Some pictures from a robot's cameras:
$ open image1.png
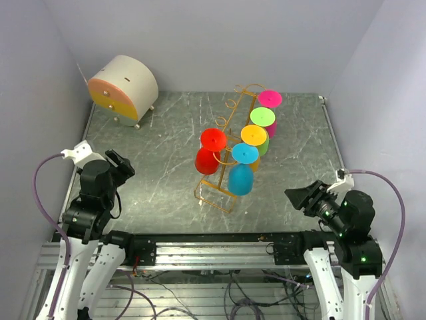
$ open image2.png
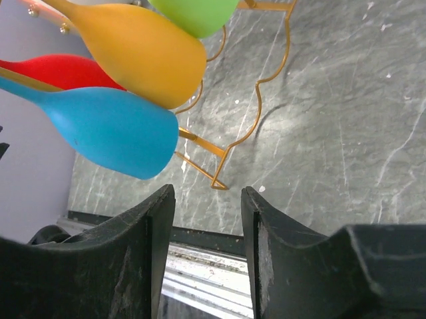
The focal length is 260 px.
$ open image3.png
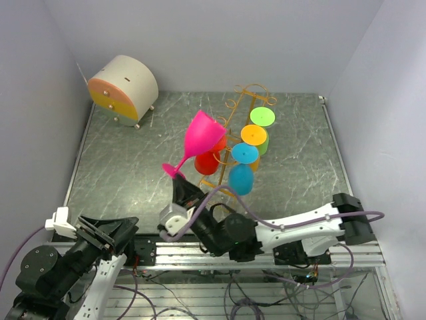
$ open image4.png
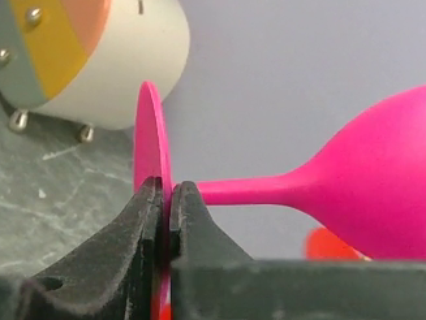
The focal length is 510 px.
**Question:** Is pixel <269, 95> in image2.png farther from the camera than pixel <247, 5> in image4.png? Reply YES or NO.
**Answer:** NO.

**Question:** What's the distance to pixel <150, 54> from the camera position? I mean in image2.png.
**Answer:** Approximately 228 millimeters.

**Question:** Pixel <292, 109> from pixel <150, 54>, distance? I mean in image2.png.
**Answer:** Approximately 233 millimeters.

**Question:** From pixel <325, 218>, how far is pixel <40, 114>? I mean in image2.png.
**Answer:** Approximately 850 millimeters.

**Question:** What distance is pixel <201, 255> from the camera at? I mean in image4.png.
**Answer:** Approximately 89 millimeters.

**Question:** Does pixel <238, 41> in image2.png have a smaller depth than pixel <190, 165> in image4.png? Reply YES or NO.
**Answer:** YES.

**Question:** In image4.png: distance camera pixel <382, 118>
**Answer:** Approximately 181 millimeters.

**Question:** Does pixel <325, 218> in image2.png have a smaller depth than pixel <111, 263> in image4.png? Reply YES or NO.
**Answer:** NO.

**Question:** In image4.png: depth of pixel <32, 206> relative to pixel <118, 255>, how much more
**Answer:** Approximately 543 millimeters.

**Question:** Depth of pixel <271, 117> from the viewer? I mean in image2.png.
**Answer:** Approximately 406 millimeters.

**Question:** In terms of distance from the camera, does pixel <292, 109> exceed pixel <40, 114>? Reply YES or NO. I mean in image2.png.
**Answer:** NO.

